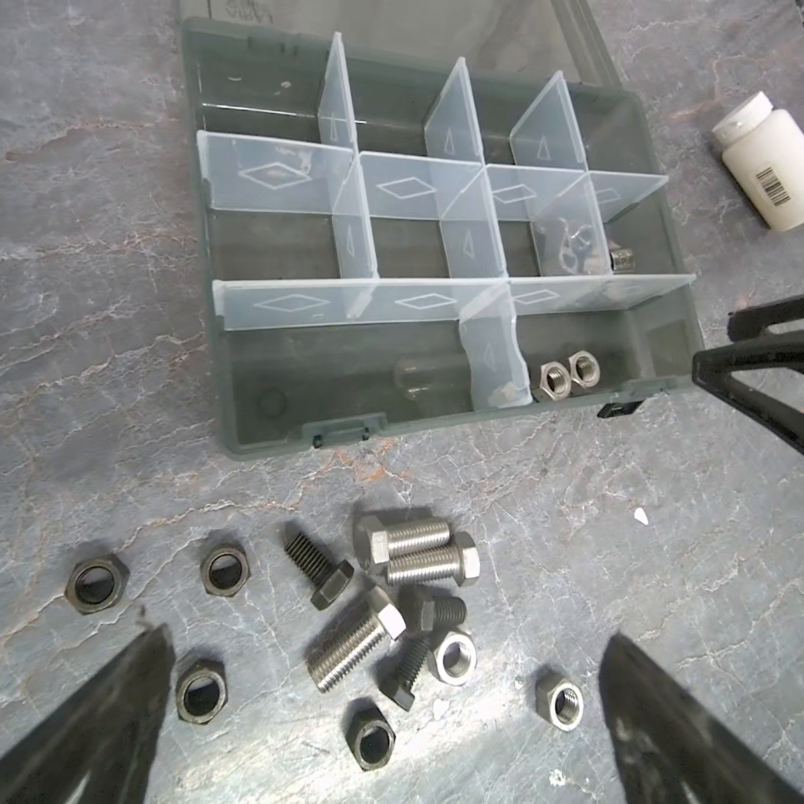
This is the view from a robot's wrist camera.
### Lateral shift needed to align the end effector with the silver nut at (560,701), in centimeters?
10.4 cm right.

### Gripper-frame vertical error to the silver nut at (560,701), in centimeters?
17.7 cm down.

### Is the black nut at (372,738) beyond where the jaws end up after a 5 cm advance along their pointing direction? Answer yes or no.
Yes.

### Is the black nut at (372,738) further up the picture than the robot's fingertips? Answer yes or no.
No.

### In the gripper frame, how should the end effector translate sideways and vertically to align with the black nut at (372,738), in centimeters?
0.4 cm left and 15.2 cm down.

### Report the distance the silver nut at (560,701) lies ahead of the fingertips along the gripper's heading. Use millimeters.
96 mm.

